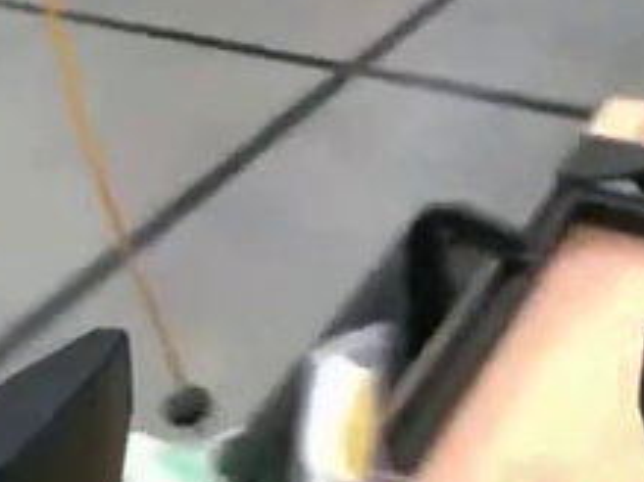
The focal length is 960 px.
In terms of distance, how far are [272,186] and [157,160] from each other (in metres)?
0.337

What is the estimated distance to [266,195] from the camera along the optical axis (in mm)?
2218

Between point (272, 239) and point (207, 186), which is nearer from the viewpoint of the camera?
point (272, 239)

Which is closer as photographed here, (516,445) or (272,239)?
(516,445)

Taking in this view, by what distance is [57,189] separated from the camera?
229.9 centimetres

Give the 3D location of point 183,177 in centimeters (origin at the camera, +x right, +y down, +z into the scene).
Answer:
(-33.8, -15.5, 231.8)

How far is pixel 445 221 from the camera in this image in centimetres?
55.2

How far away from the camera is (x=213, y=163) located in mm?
2363

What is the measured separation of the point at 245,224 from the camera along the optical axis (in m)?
2.132

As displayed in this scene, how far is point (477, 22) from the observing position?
9.710 ft

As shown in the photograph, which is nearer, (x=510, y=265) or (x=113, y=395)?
(x=113, y=395)

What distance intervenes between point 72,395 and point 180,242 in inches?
79.76

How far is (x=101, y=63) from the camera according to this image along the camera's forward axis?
2.888m

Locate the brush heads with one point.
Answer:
(342, 427)

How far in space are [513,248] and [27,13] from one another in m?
3.075

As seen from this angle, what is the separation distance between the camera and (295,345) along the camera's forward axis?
1795mm

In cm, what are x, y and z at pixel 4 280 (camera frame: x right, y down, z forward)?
(-67.7, 8.4, 201.6)

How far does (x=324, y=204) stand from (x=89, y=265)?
54.2 cm
